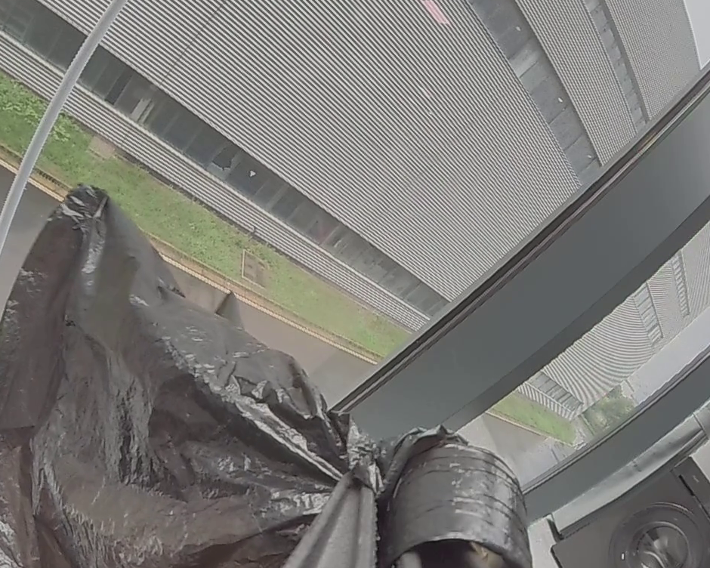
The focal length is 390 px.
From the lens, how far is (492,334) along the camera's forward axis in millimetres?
634

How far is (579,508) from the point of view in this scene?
1.664 m

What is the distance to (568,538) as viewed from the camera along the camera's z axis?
1604 mm

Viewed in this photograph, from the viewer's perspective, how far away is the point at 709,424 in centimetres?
137.6

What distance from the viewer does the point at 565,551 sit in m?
1.578

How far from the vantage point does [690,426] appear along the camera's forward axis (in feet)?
4.710

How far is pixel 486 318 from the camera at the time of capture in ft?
2.148

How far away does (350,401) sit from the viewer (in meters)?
0.773
